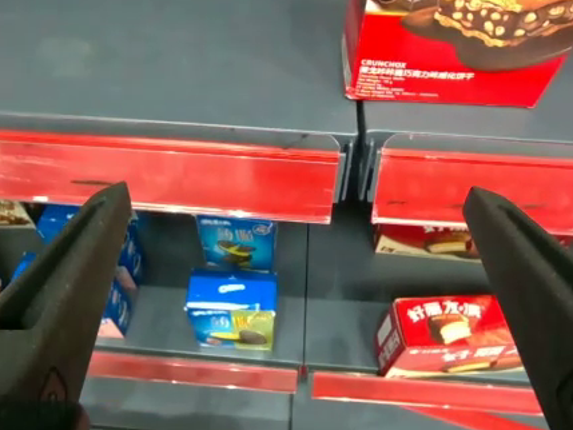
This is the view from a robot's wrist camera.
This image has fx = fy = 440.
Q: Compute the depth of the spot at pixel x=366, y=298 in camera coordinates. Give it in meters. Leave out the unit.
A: 0.604
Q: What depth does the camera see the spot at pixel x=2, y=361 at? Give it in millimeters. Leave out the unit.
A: 67
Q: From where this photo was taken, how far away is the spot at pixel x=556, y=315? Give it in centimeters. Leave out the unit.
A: 8.6
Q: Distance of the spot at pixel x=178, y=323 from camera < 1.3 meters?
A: yes
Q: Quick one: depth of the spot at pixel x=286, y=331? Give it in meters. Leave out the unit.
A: 0.576
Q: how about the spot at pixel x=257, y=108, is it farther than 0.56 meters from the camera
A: no
